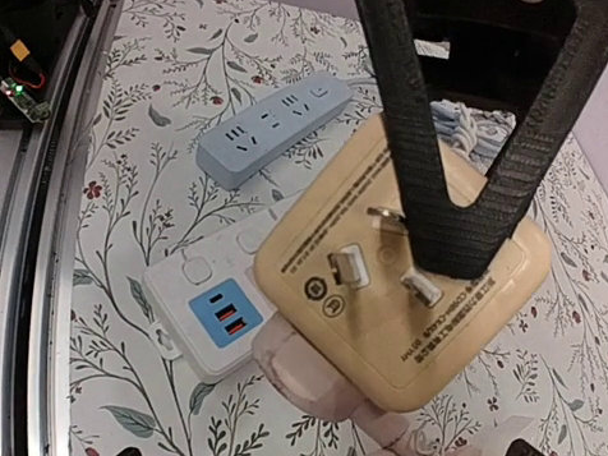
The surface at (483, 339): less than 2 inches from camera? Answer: no
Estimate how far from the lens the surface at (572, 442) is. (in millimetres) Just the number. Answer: 318
